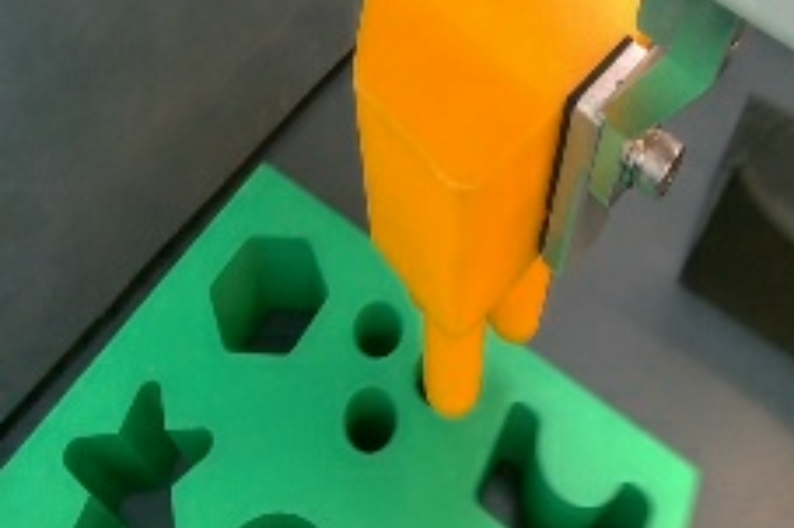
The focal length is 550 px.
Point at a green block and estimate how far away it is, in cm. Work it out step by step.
Position in the image: (271, 379)
Edge pixels: (36, 433), (645, 433)
Apparent span = 645 − 36 = 609 px
Physical span ≈ 24.3 cm
Depth = focal length × physical span / apparent span = 550 × 24.3 / 609 = 21.9 cm
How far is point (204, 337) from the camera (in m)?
0.24
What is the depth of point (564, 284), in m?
0.32
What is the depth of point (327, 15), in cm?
38.3
